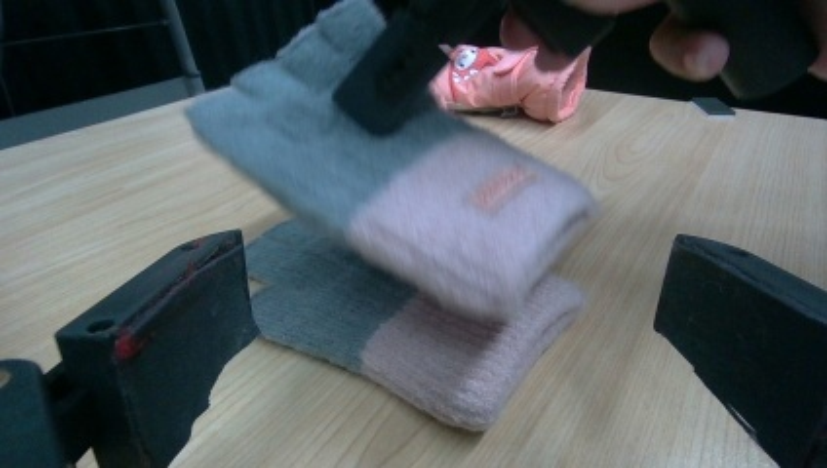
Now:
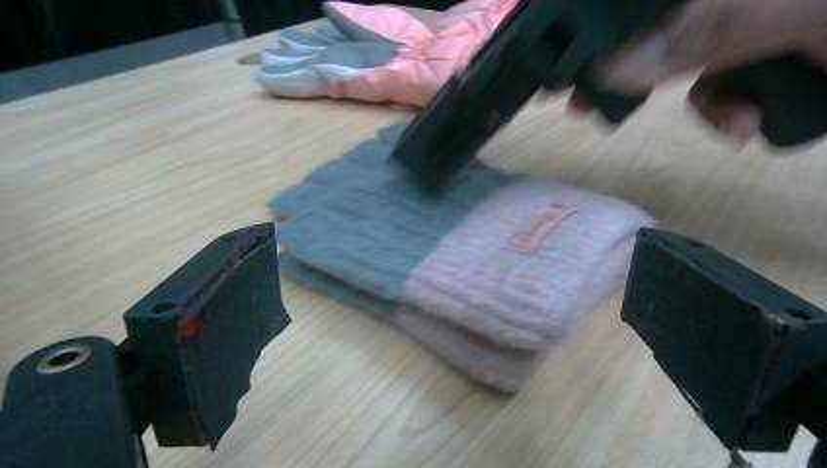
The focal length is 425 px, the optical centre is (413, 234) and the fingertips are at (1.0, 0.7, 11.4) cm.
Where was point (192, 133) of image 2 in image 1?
[145, 188]
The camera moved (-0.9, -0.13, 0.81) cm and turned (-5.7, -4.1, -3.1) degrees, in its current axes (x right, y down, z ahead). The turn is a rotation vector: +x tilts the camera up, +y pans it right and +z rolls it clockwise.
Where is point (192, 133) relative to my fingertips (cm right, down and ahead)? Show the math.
Same point in image 1: (145, 188)
Lens distortion: small
Corrected for the turn = (145, 188) rotated by (5.7, 4.1, 3.1) degrees = (186, 134)
Parallax in x = 186 - 192 = -6 px, too small to triangulate
Depth ≈ 30.6 cm
Right of the camera ≈ -16.1 cm
Down from the camera ≈ -7.3 cm
From the fingertips = (right, down, depth) - fingertips = (-16.1, -7.3, 30.6) - (1.0, 0.7, 11.4) = (-17.1, -8.0, 19.2) cm
Between the fingers? no
